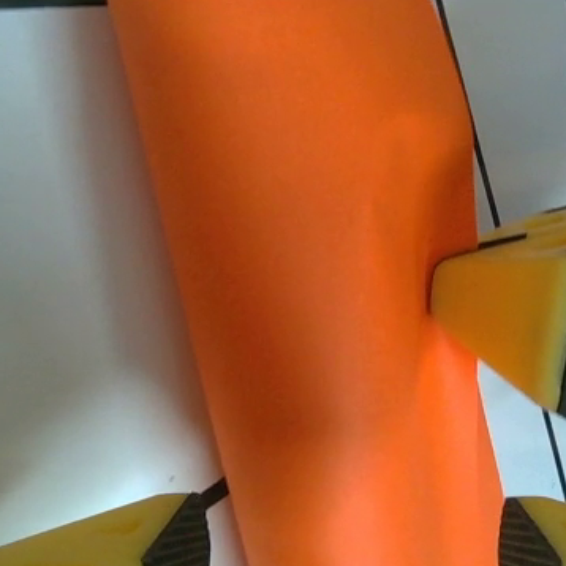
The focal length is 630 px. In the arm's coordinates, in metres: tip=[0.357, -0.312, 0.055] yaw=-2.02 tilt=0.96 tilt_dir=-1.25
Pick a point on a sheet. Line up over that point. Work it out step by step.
Sheet: at (316, 277)
Where the gripper would land: (190, 489)
Gap right in the image ≈ 0.007 m
Gap up in the image ≈ 0.041 m
Image right, in the arm's axes = (cos(yaw), sin(yaw)) = (cos(-2.02), sin(-2.02)) = (-0.434, -0.901)
Image up, in the arm's axes = (-sin(yaw), cos(yaw)) = (0.901, -0.434)
Move = gap right × image right + gap up × image up = 0.007 × (-0.434, -0.901) + 0.041 × (0.901, -0.434) = (0.034, -0.024) m
New position = tip + move = (0.357, -0.312) + (0.034, -0.024) = (0.391, -0.336) m
Distance to move = √(0.034² + (-0.024)²) = 0.042 m
Lined up before moving (within 0.02 m)? 0.042 ≥ 0.02, so no
